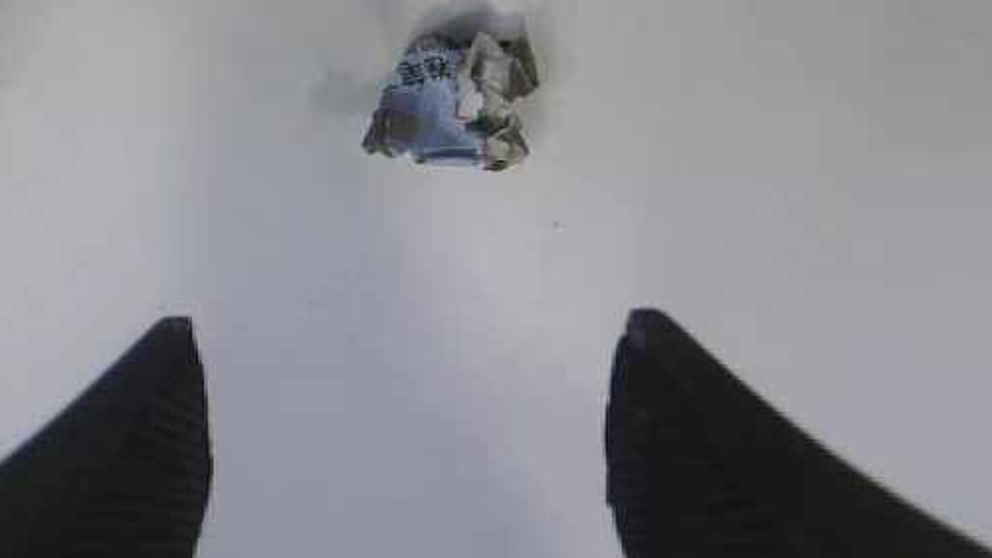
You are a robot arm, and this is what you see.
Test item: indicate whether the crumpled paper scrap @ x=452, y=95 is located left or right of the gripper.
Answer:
right
